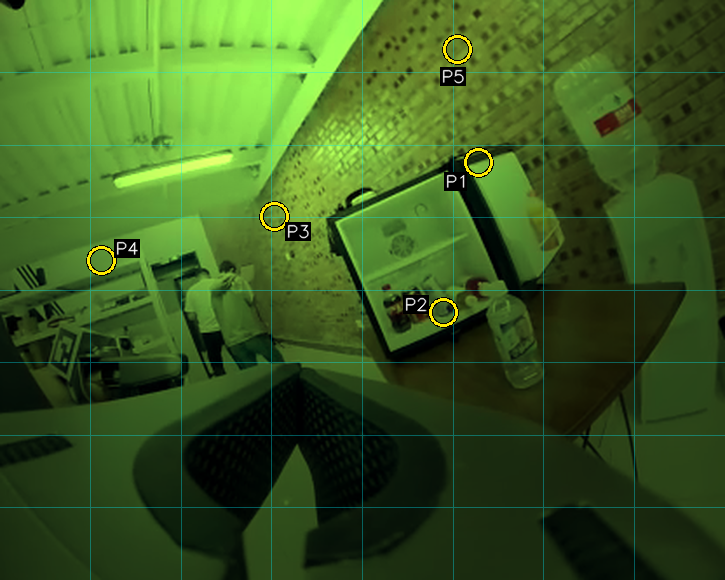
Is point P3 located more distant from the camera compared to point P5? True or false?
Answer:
True
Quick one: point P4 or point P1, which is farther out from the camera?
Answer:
Point P4
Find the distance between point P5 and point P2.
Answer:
54.3 inches
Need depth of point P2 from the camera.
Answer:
34.8 inches
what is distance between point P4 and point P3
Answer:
131.6 inches
